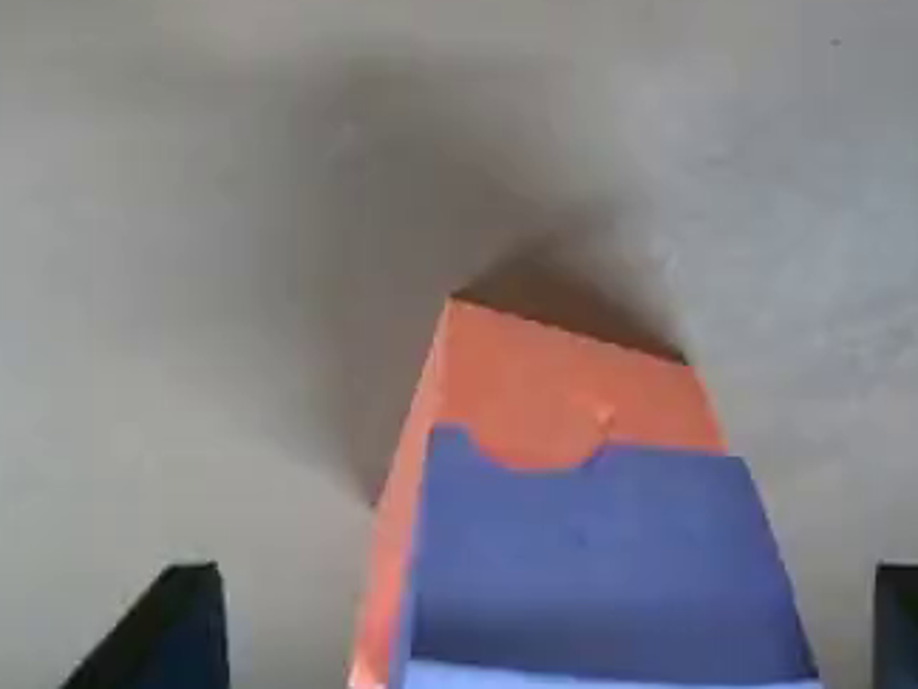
Tell me how much farther the gripper must advance to line up with the orange block at x=542, y=395. Answer: 0.057 m
The orange block at x=542, y=395 — how much sideways and how much up or down to line up? Answer: left by 0.006 m, up by 0.009 m
